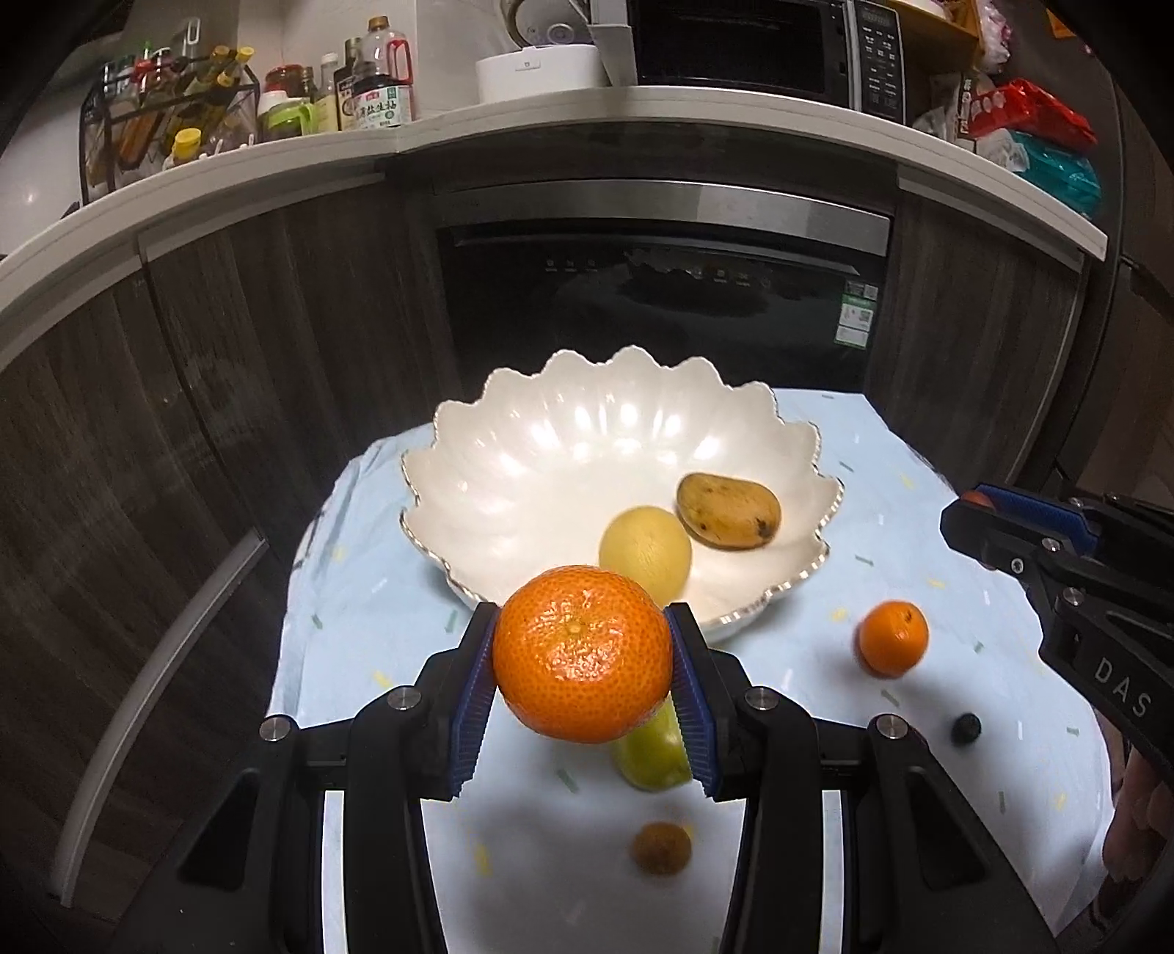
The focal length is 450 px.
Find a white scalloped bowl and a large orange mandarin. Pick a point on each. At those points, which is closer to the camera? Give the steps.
White scalloped bowl: pixel (514, 470), depth ≈ 35.0 cm
Large orange mandarin: pixel (584, 654), depth ≈ 9.1 cm
Depths: 9.1 < 35.0
Answer: large orange mandarin
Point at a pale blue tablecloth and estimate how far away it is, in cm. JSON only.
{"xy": [918, 514], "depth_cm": 30.5}
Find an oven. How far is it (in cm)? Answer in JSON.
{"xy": [661, 309], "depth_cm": 52.4}
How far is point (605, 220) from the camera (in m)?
0.47
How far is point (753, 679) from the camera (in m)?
0.23
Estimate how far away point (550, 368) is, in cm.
37.8
